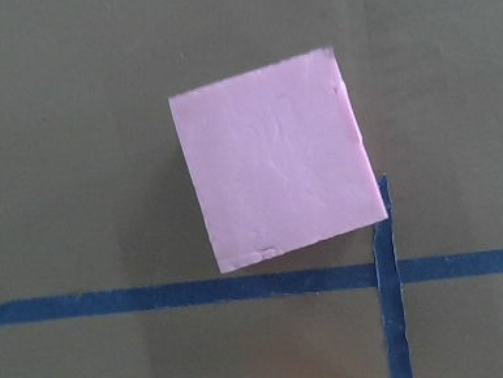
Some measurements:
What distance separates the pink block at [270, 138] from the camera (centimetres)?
20.5 centimetres.
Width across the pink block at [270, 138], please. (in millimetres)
58 millimetres.
